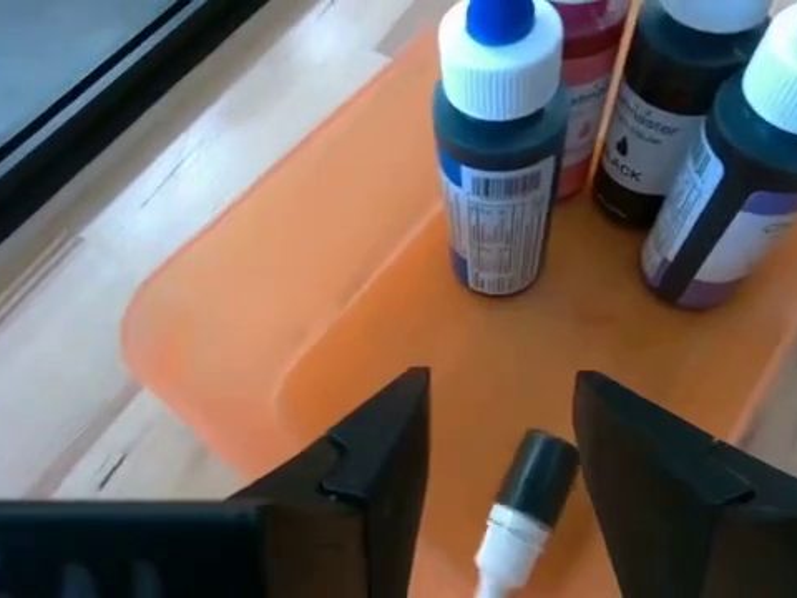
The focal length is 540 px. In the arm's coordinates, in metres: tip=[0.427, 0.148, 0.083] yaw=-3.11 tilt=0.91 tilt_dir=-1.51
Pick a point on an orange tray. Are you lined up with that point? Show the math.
Orange tray: at (311, 299)
Spot straight below the gripper: (505, 480)
Gap right in the picture ≈ -0.068 m
Gap up in the picture ≈ 0.064 m
Picture right, in the arm's axes = (cos(yaw), sin(yaw)) = (cos(-3.11), sin(-3.11)) = (-1.000, -0.032)
Picture up, in the arm's axes = (-sin(yaw), cos(yaw)) = (0.032, -1.000)
Move = gap right · picture right + gap up · picture up = -0.068 · (-1.000, -0.032) + 0.064 · (0.032, -1.000) = (0.070, -0.062) m
Goal = tip + move = (0.427, 0.148) + (0.070, -0.062) = (0.497, 0.086) m
Length of the move = √(0.070² + (-0.062)²) = 0.094 m
Lined up (within 0.02 m)? 0.094 ≥ 0.02, so no
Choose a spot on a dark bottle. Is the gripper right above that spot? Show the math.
Dark bottle: at (782, 138)
Spot straight below the gripper: (505, 480)
Gap right in the picture ≈ 0.062 m
Gap up in the picture ≈ 0.052 m
Picture right, in the arm's axes = (cos(yaw), sin(yaw)) = (cos(-3.11), sin(-3.11)) = (-1.000, -0.032)
Picture up, in the arm's axes = (-sin(yaw), cos(yaw)) = (0.032, -1.000)
Move = gap right · picture right + gap up · picture up = 0.062 · (-1.000, -0.032) + 0.052 · (0.032, -1.000) = (-0.060, -0.054) m
Goal = tip + move = (0.427, 0.148) + (-0.060, -0.054) = (0.367, 0.094) m
Length of the move = √((-0.060)² + (-0.054)²) = 0.081 m
Lined up (within 0.02 m)? 0.081 ≥ 0.02, so no
